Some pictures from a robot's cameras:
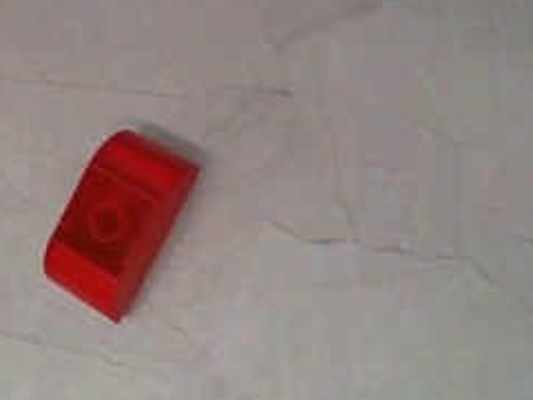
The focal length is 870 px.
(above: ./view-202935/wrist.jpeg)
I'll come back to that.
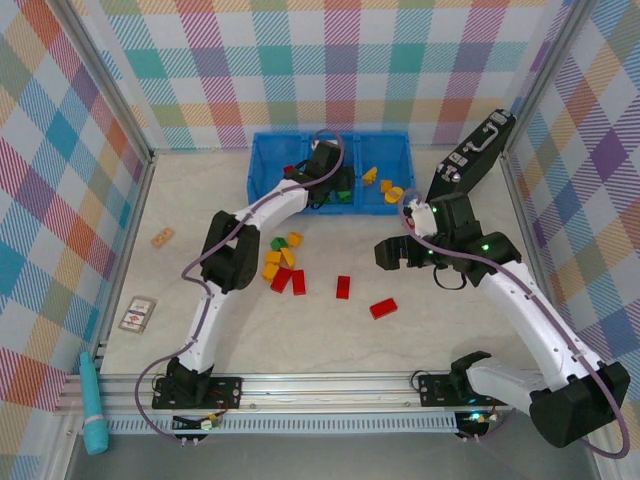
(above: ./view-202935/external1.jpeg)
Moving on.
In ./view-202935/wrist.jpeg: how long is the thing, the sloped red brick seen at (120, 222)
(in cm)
around 6.1 centimeters

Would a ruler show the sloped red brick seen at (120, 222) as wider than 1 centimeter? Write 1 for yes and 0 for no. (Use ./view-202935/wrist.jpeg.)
1

